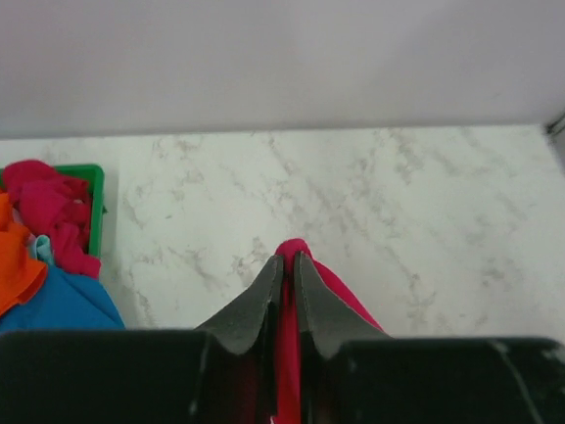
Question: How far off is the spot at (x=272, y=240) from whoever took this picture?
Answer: 0.648 m

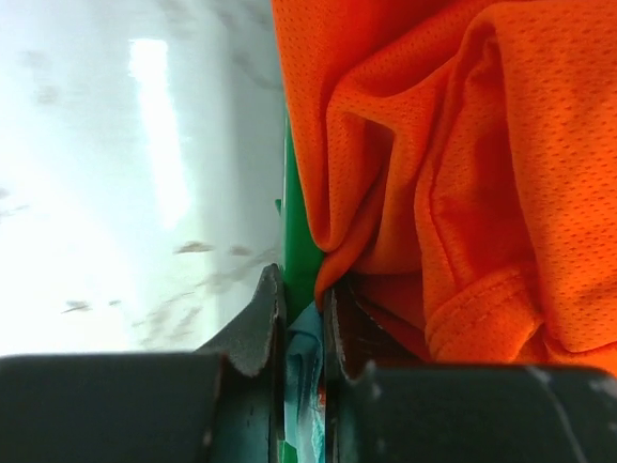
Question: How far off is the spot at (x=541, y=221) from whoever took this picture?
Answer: 0.089 m

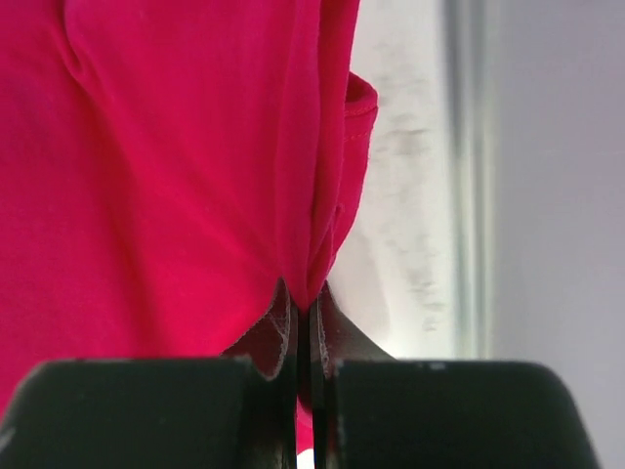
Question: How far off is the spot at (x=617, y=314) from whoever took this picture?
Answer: 0.246 m

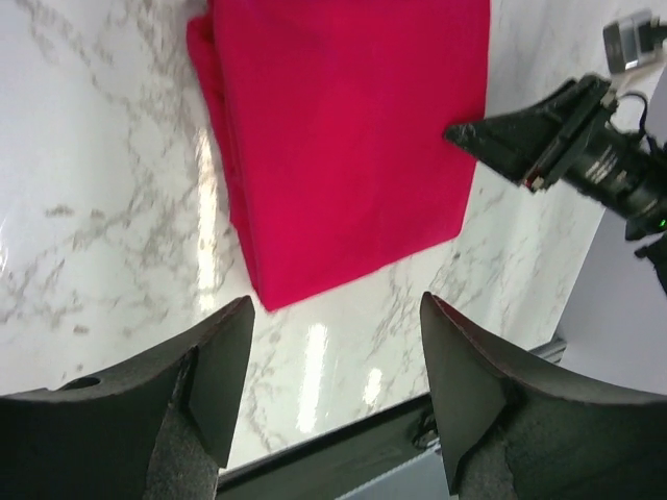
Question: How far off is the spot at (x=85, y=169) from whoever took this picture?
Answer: 0.255 m

